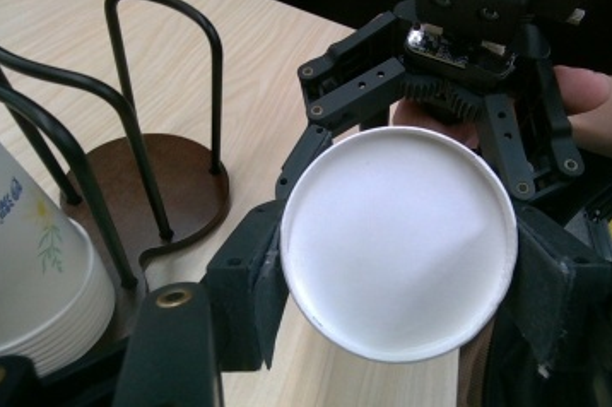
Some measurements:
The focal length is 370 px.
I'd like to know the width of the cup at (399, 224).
5.3 cm
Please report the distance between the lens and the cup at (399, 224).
8.6 cm
